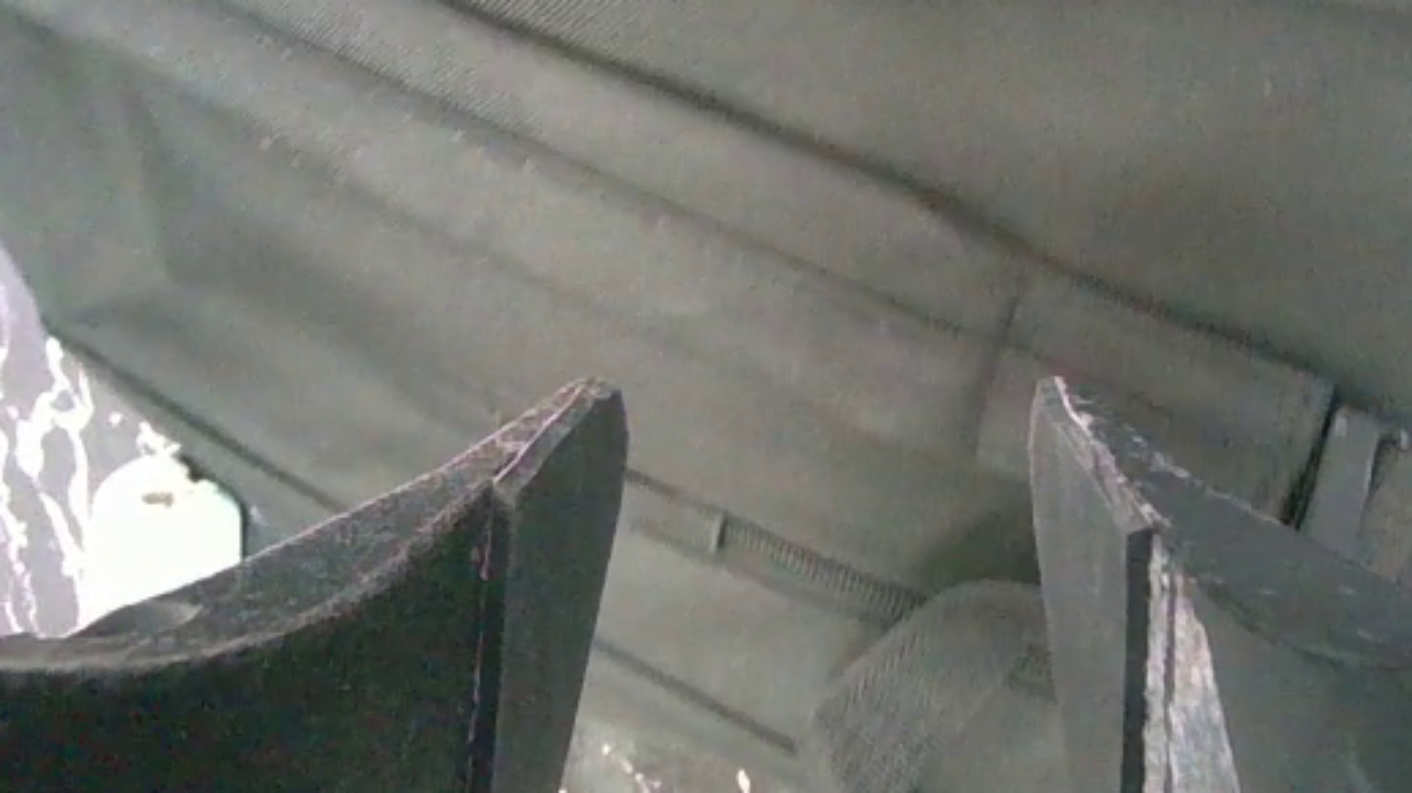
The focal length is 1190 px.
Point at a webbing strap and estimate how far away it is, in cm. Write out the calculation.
Pixel: (928, 693)
Endpoints: (857, 659), (950, 743)
Size in pixels = √((950 - 857)² + (743 - 659)²) = 125 px
True size ≈ 2.3 cm
Depth = focal length × true size / size in pixels = 1190 × 2.3 / 125 = 21.9 cm
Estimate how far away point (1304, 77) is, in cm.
16.0
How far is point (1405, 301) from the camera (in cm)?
16.9
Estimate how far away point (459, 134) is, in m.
0.220
